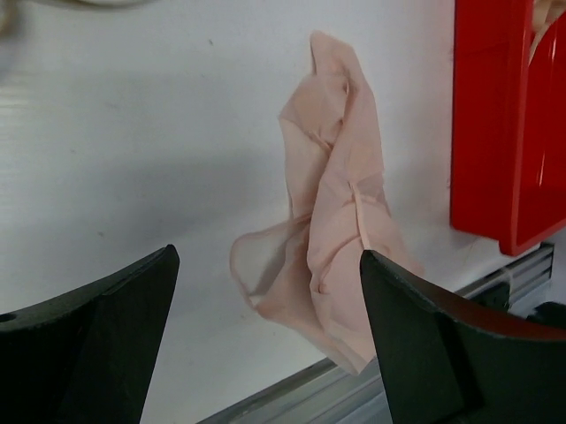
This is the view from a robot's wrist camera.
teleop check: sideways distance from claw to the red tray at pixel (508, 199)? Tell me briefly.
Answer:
Approximately 23.6 cm right.
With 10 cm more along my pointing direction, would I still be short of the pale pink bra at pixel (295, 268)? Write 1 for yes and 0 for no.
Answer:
0
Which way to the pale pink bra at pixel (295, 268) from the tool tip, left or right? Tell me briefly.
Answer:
right
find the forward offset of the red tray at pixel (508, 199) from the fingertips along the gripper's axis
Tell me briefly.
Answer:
15.8 cm more.
